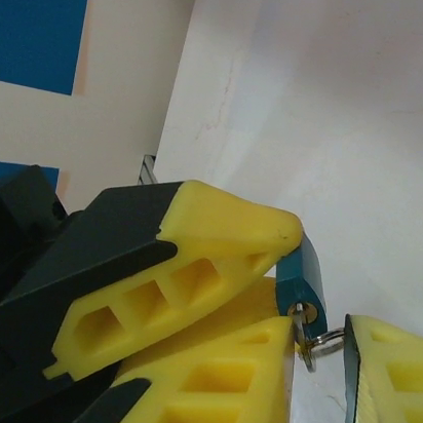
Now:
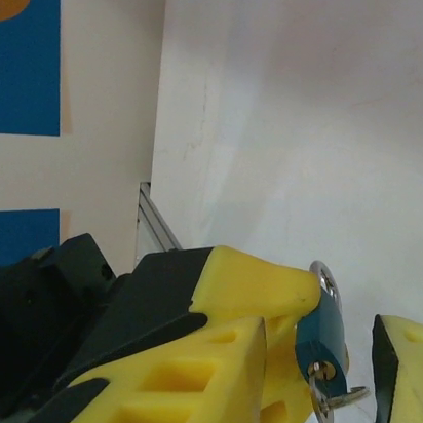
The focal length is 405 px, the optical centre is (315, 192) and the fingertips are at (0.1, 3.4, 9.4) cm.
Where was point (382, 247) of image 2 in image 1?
[400, 259]
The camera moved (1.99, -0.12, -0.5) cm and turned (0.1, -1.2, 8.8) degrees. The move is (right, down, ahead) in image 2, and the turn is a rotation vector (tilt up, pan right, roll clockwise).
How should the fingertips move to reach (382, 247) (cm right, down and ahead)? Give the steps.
Match in image 1: (400, 259)
Lens distortion: small
With the camera's turn undone = (400, 259) rotated by (-0.1, 1.2, -8.8) degrees = (418, 246)
Parallax in x = 418 − 382 = 36 px
Pixels from centre = 418 − 315 = 103 px
Depth = (focal length × move right − pixels from centre × move ahead) ÷ parallax = (405 × 1.99 − 103 × (-0.5)) ÷ 36 = (805.95 − (-51.5)) ÷ 36 = 857.45 ÷ 36 = 23.8 cm
Right of the camera = (x − centre x) × depth ÷ focal length = (382 − 315) × 23.8 ÷ 405 = 3.9 cm
Down from the camera = (y − centre y) × depth ÷ focal length = (247 − 192) × 23.8 ÷ 405 = 3.2 cm
From the fingertips = (right, down, depth) − fingertips = (3.9, 3.2, 23.8) − (0.1, 3.4, 9.4) = (3.8, -0.2, 14.4) cm
Would the fingertips close on that exact spot? no
